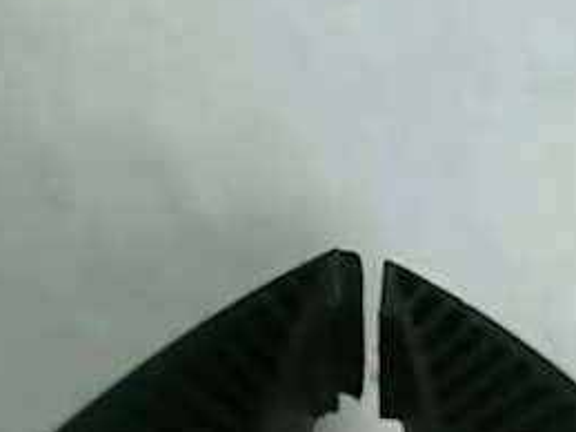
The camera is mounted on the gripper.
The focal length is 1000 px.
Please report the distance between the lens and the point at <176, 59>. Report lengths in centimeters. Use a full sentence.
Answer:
The picture puts the point at <176, 59> at a depth of 14.2 cm.
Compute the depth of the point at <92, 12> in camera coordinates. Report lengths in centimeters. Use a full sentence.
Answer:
The point at <92, 12> has a depth from the camera of 14.3 cm.
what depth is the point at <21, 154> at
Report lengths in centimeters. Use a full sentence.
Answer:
The point at <21, 154> has a depth from the camera of 14.4 cm.
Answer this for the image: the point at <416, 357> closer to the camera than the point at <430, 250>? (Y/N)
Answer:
Y.
